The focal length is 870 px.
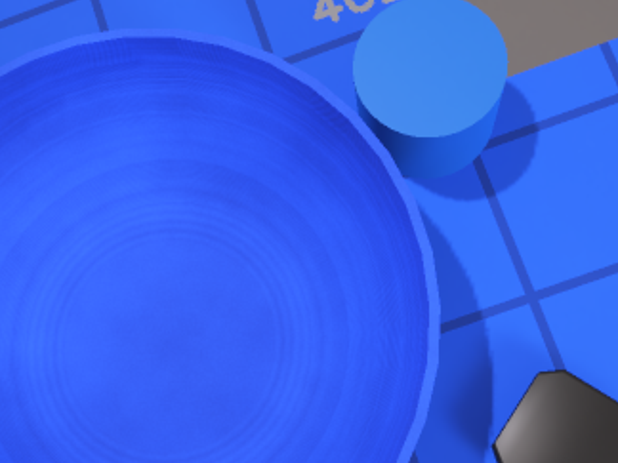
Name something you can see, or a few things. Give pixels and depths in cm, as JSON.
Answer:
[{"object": "bowl", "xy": [132, 340], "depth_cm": 30.1}, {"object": "plug", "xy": [580, 450], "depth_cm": 26.9}]

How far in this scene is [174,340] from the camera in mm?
299

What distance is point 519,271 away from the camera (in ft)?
0.97

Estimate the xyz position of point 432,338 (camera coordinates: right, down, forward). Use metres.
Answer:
(0.034, 0.030, 0.239)

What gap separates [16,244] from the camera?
304mm

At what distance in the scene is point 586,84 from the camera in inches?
12.27

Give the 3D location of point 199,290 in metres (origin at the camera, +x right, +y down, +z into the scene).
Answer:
(-0.039, 0.021, 0.303)

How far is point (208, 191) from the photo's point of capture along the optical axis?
30.7 centimetres

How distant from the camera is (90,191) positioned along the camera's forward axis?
0.31 metres

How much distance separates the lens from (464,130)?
0.891 ft

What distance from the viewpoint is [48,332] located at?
0.997 ft
